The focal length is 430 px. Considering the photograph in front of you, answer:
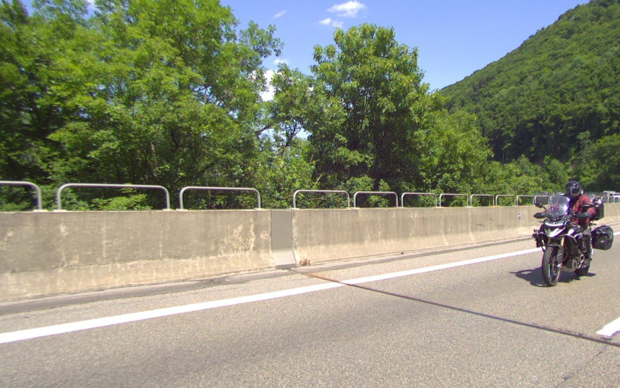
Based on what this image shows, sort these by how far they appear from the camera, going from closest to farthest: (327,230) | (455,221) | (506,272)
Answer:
(506,272)
(327,230)
(455,221)

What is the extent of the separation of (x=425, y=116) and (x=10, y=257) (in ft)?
53.3

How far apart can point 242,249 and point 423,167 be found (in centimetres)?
1713

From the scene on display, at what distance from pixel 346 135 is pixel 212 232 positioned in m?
13.0

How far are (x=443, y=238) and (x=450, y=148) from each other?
10379 millimetres

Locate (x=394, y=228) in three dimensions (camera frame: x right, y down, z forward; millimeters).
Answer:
(2257, 875, 11327)

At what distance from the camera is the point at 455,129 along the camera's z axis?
1027 inches

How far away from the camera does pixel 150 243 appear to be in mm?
7324

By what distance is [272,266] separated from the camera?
8.64 metres

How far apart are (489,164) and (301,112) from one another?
15432 millimetres

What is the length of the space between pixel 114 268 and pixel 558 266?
7.40 metres

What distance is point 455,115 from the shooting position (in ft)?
93.0

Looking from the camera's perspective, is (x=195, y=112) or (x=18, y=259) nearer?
(x=18, y=259)

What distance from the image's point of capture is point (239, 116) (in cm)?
1830

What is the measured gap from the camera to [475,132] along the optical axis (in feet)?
90.8

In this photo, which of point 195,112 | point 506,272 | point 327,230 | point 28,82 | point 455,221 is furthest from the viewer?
point 28,82

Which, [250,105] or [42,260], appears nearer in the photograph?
[42,260]

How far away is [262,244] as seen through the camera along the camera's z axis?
867 centimetres

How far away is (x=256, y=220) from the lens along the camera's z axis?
8.65 meters

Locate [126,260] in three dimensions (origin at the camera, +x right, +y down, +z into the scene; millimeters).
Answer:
(-2946, 1035, 7064)

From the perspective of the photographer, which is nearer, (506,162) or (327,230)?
(327,230)

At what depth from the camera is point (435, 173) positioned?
22420 millimetres

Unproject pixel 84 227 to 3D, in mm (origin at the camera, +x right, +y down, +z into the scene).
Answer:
(-3445, 495, 6741)
